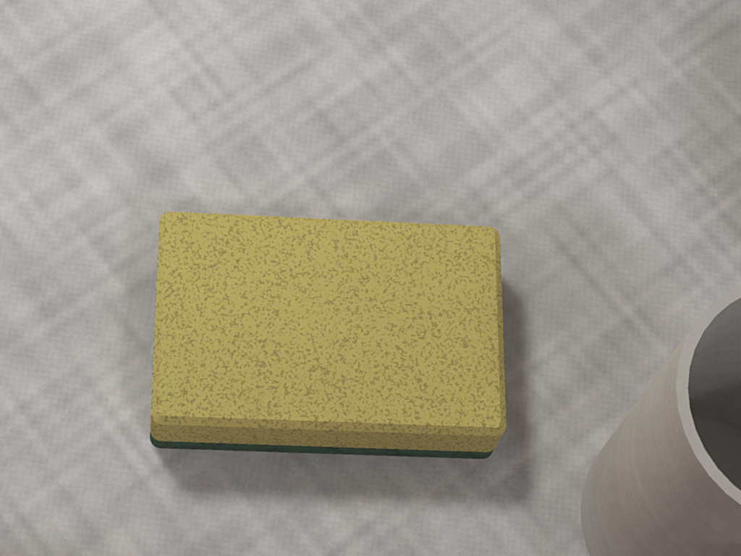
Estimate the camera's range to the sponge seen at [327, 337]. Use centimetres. approximately 57.3 centimetres
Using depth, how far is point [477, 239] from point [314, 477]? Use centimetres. approximately 8.7 centimetres
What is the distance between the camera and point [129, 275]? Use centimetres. approximately 60.0 centimetres
